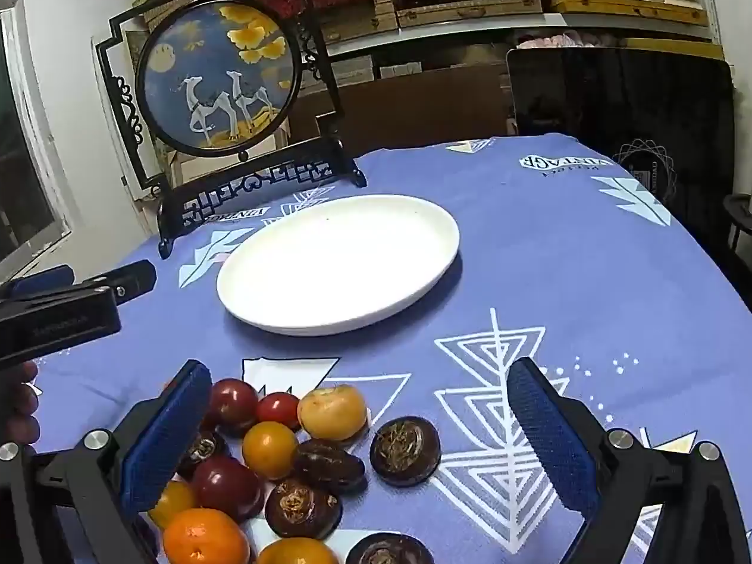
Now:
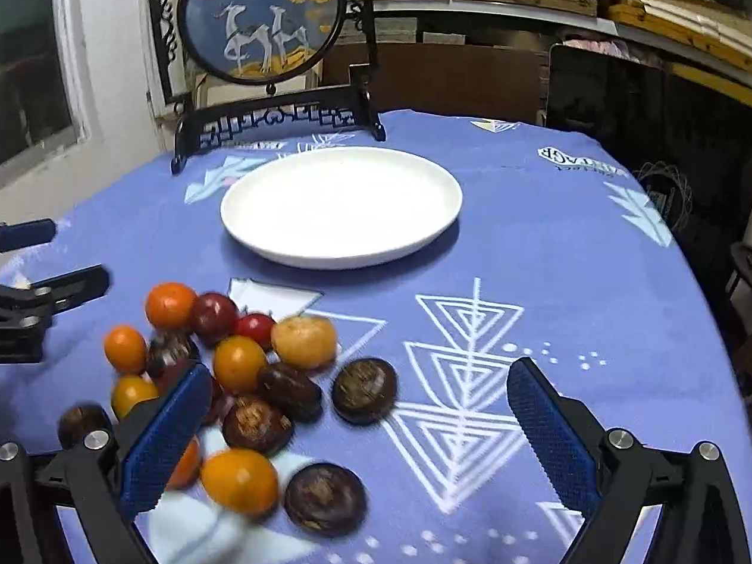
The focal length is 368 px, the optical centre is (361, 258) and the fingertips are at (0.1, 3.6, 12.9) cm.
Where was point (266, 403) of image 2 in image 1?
[306, 485]
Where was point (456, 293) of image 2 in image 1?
[474, 329]
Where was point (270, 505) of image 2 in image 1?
out of view
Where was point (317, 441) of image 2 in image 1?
[368, 513]
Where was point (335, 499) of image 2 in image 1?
out of view
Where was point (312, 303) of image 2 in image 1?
[330, 371]
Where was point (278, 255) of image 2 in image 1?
[286, 328]
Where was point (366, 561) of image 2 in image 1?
out of view
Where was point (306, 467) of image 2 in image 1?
[361, 541]
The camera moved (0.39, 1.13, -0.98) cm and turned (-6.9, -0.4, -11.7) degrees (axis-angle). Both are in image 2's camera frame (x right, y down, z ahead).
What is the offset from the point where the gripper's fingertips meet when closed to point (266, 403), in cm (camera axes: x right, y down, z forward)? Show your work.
In image 1: (306, 485)
Lens distortion: too large to triangulate
Depth ≈ 19.4 cm
Right of the camera ≈ -5.4 cm
Down from the camera ≈ 8.3 cm
Offset = (right, down, depth) - fingertips = (-5.4, 8.3, 19.4) - (0.1, 3.6, 12.9) = (-5.5, 4.7, 6.5) cm
Would the fingertips close on that exact spot? no
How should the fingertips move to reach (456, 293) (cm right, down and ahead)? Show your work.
In image 1: (474, 329)
Lens distortion: too large to triangulate
Depth ≈ 29.1 cm
Right of the camera ≈ 7.7 cm
Down from the camera ≈ 2.9 cm
Offset = (right, down, depth) - fingertips = (7.7, 2.9, 29.1) - (0.1, 3.6, 12.9) = (7.6, -0.7, 16.2) cm
Would the fingertips close on that exact spot? no
